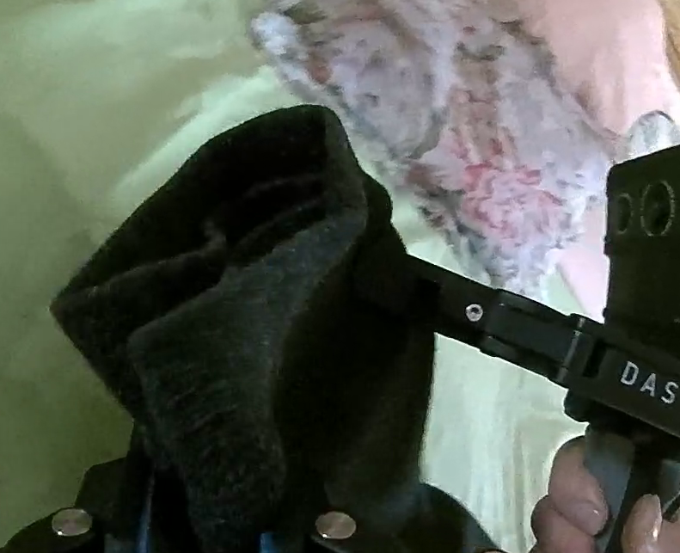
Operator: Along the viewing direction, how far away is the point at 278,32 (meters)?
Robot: Estimated at 0.440 m.
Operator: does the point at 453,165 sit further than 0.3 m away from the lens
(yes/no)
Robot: Yes.
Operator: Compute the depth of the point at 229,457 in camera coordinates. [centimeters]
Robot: Approximately 8.3 cm.
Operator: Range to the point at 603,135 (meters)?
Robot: The camera is 0.577 m from the point at 603,135.
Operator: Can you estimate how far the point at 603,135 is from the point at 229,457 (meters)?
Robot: The distance is about 0.635 m.
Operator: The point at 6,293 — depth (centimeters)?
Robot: The camera is 14.2 cm from the point at 6,293.
